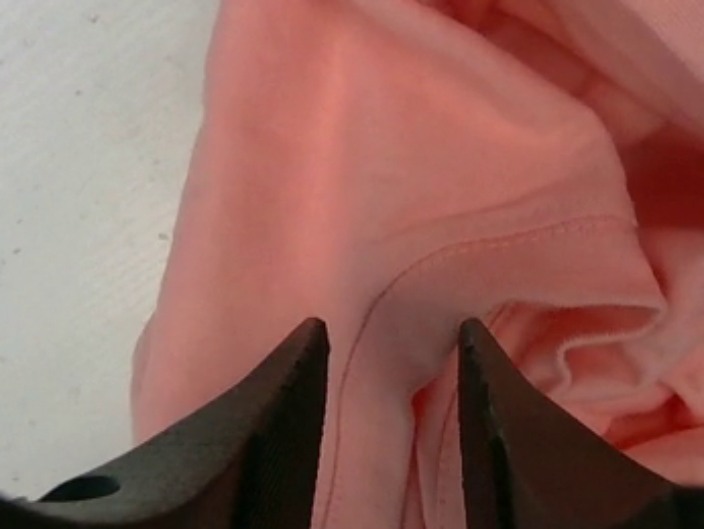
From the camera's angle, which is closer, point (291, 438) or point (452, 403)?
point (291, 438)

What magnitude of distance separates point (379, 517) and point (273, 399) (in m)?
0.078

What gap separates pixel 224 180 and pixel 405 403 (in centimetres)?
6.3

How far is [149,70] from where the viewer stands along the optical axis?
22.6cm

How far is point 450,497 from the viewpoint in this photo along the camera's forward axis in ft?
0.567

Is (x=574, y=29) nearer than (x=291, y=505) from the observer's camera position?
No

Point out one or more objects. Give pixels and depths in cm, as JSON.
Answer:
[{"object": "t-shirt", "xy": [578, 157], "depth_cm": 15.6}]

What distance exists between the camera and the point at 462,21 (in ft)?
0.577

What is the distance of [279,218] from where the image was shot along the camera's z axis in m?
0.181

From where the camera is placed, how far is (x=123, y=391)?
0.241 m

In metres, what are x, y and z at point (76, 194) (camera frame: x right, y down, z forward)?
(-0.079, -0.020, 0.235)

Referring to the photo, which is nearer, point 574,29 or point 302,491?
point 302,491

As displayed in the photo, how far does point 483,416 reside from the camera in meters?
0.105

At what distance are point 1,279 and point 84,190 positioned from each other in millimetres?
38

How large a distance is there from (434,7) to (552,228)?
0.169 feet

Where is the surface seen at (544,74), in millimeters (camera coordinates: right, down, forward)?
(43, -43, 174)

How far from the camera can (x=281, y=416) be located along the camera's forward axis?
0.102m

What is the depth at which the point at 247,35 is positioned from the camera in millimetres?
174
